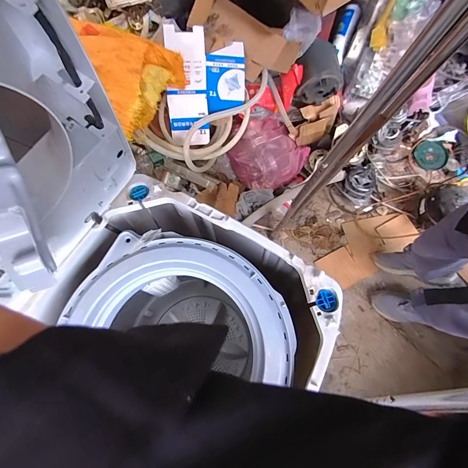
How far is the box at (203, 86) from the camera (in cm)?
107.4
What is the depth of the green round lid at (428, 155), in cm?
129.6
